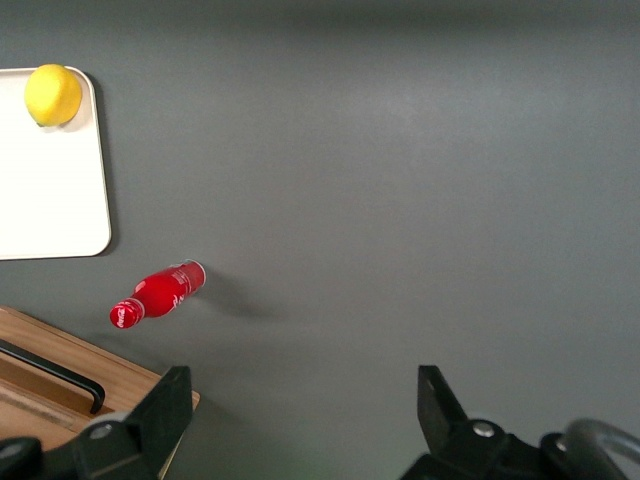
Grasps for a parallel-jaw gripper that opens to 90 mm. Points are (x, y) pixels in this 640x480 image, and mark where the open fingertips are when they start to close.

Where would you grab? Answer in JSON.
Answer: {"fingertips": [[129, 277], [142, 339]]}

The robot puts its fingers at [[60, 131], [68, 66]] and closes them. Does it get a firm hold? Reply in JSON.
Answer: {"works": true}

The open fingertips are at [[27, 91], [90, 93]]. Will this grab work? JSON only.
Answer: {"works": true}

